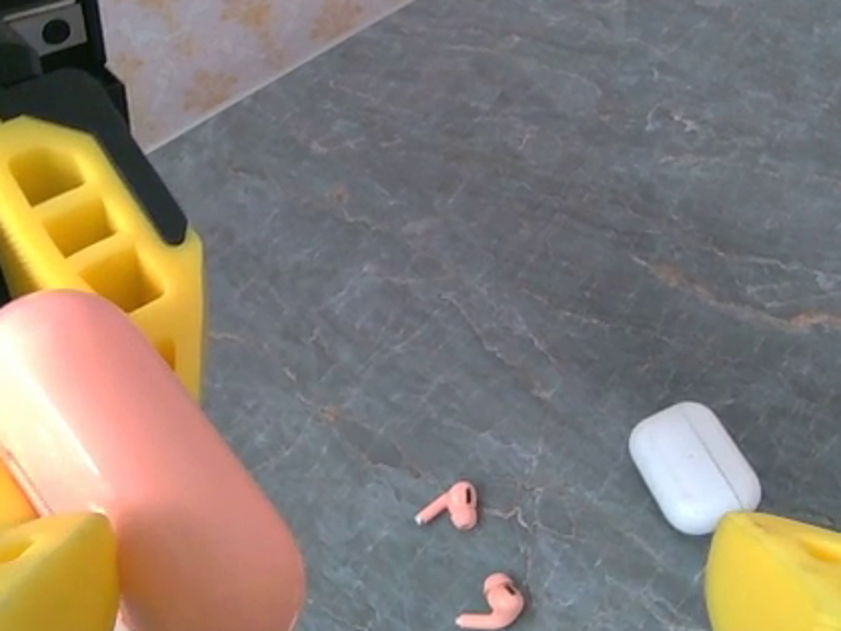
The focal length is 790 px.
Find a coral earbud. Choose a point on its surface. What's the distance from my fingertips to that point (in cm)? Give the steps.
Where the fingertips would meet: at (415, 548), depth: about 9.3 cm
Coral earbud: at (505, 599), depth: about 34.9 cm
Ahead = object depth - fingertip depth = 34.9 - 9.3 = 25.6 cm
Right of the fingertips: about 4.1 cm
Down from the fingertips: about 12.0 cm
Straight-line distance = sqrt(ahead^2 + right^2 + down^2) = sqrt(25.6^2 + 4.1^2 + 12.0^2) = 28.6 cm
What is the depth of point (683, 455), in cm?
35.9
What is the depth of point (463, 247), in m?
0.50
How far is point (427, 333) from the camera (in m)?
0.47
